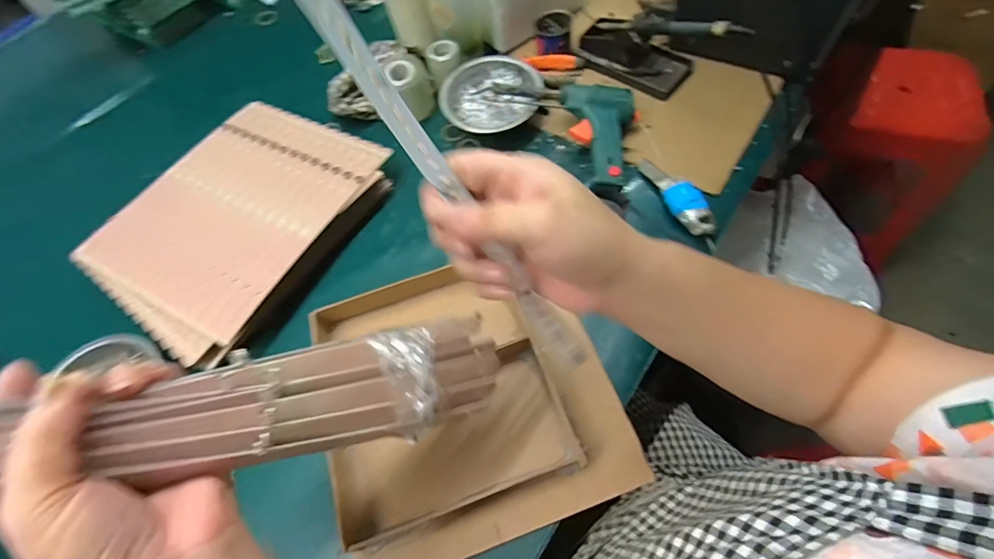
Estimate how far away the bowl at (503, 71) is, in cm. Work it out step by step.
Edge pixels: (440, 87), (544, 87)
Real span ≈ 13.6 cm
Span in pixels = 544 - 440 = 104 px
Focal length ≈ 440 px
Distance = focal length · real span / span in pixels = 440 · 13.6 / 104 = 57.5 cm
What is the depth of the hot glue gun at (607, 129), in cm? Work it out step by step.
Edge pixels: (595, 84), (595, 190)
Real span ≈ 12.4 cm
Span in pixels = 190 - 84 = 106 px
Distance = focal length · real span / span in pixels = 440 · 12.4 / 106 = 51.5 cm
